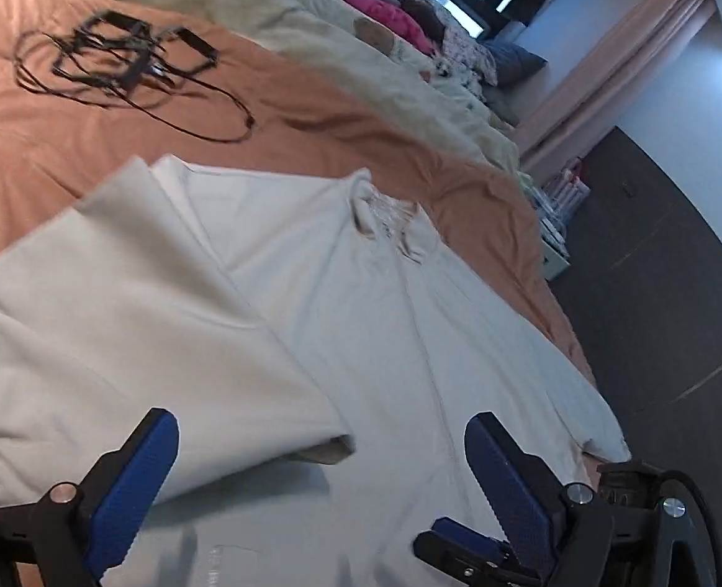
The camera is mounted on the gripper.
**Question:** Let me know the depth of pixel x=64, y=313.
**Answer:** 192 mm

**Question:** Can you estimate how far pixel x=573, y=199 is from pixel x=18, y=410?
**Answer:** 2145 mm

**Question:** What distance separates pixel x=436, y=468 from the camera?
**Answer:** 321 mm

